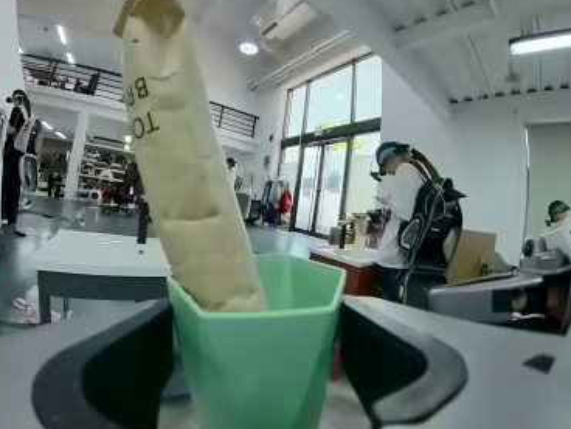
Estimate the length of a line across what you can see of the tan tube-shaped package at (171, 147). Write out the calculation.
True size ≈ 3.4 cm
Edges: (136, 157), (216, 135)
Size in pixels = √((216 - 136)² + (157 - 135)²) = 83 px
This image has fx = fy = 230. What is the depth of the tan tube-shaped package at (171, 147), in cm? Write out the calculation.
Distance from the camera = focal length × true size / size in pixels = 230 × 3.4 / 83 = 9.4 cm
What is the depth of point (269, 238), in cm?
460.5
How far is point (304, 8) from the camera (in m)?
4.607
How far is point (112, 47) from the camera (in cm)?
529.7
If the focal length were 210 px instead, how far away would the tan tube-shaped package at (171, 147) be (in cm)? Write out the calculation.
Distance from the camera = focal length × true size / size in pixels = 210 × 3.4 / 83 = 8.6 cm
